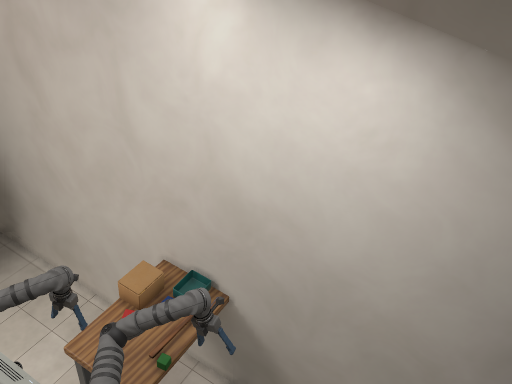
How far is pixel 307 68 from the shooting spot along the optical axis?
143.4 cm

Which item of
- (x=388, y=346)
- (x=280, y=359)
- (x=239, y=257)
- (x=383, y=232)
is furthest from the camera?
(x=280, y=359)

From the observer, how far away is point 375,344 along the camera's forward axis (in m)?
1.883

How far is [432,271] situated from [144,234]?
1.500 m

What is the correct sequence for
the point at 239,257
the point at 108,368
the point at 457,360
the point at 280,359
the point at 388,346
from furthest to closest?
the point at 280,359
the point at 239,257
the point at 388,346
the point at 457,360
the point at 108,368

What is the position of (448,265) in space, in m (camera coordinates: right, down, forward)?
(0.656, 0.250, 1.511)

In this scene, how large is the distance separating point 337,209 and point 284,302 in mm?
641

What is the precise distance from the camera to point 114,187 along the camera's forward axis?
7.712ft

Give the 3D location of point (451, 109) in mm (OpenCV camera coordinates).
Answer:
(556, -235, 1261)

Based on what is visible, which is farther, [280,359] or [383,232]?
[280,359]

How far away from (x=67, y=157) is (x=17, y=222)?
3.695ft

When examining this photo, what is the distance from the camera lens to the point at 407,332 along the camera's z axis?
1755mm

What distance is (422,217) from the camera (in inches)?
58.07

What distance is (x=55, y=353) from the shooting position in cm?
273.2

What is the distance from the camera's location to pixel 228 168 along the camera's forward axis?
6.034 ft

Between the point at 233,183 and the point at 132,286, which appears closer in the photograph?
the point at 233,183

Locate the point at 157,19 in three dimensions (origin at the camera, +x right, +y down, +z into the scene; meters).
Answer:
(-0.369, -0.645, 1.659)

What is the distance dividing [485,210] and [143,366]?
1.494 m

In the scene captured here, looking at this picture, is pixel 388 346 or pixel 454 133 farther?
pixel 388 346

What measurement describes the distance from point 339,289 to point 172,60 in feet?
3.737

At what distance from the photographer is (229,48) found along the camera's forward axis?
1554 mm

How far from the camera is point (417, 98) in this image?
129.6cm

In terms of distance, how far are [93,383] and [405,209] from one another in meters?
1.142
